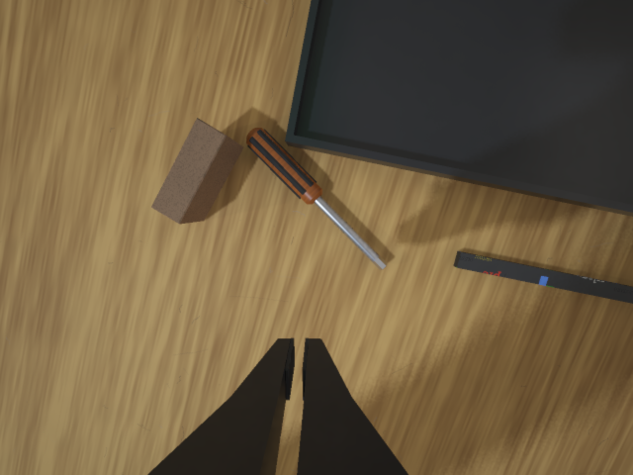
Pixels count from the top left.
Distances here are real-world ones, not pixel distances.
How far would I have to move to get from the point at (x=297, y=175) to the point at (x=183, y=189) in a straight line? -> 3.2 in
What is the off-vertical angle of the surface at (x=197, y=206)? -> 0 degrees
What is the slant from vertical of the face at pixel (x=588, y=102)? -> 90 degrees
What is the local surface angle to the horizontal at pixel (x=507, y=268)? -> 1 degree
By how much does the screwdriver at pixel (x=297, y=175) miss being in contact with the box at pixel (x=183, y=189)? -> 0.2 in
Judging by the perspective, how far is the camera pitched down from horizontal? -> 83 degrees
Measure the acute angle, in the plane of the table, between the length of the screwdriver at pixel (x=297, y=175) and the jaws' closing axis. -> 45 degrees
